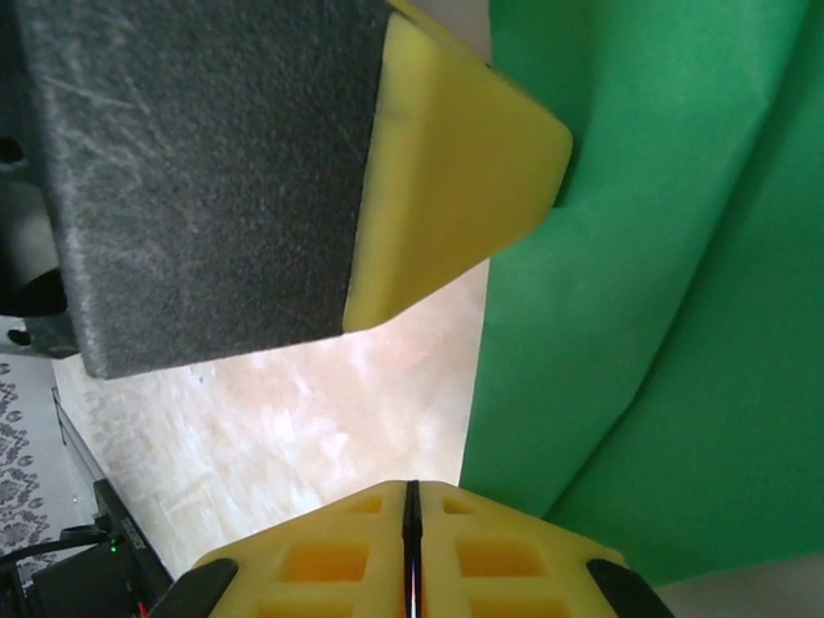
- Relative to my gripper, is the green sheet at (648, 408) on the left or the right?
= right
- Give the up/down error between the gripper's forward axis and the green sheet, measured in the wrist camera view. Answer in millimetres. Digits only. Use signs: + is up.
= 27
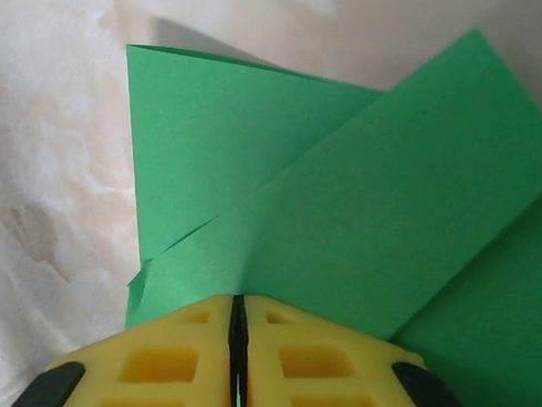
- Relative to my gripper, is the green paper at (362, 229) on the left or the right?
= right
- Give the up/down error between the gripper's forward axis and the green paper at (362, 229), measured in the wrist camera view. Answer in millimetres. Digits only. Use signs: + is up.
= 32
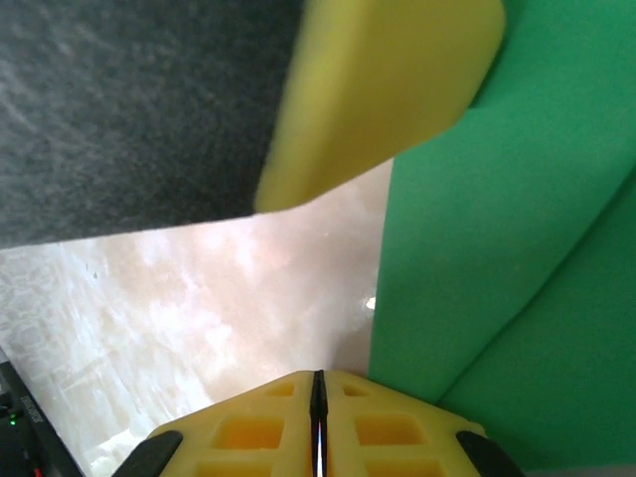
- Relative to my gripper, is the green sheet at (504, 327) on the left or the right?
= right
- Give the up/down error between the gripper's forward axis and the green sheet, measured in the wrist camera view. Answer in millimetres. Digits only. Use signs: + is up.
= 33
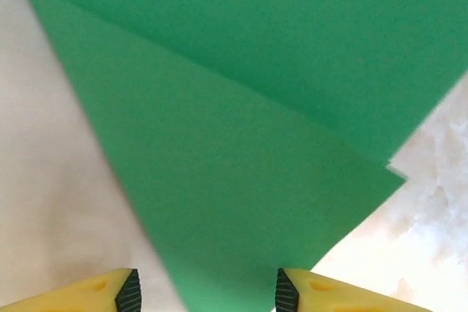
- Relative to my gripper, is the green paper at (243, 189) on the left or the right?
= right
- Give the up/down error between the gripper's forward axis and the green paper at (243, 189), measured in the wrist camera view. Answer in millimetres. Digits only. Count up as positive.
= 14
